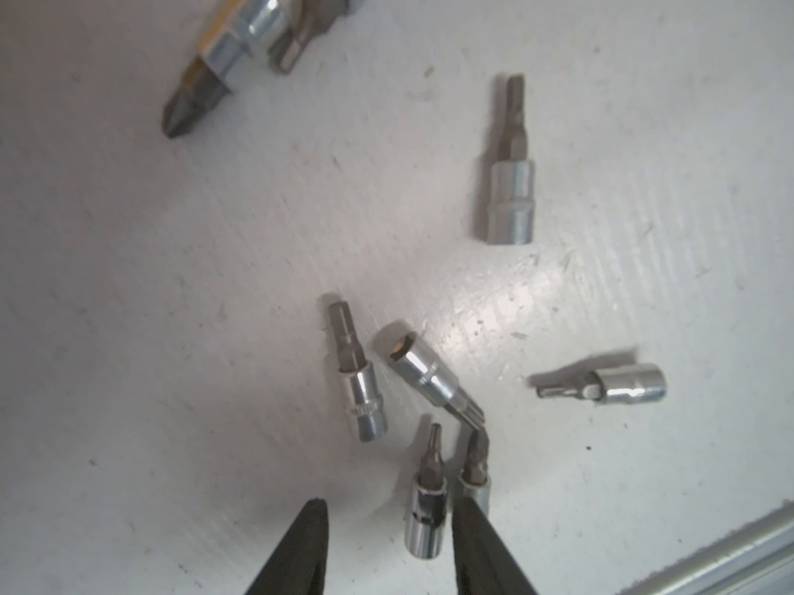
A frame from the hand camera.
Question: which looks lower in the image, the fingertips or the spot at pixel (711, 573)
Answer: The spot at pixel (711, 573) is lower in the image.

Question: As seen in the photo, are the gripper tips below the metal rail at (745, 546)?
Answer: No.

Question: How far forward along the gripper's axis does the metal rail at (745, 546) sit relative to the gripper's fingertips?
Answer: 10 mm along the approach axis.

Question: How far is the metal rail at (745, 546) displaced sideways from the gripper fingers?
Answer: Probably 143 mm to the right.

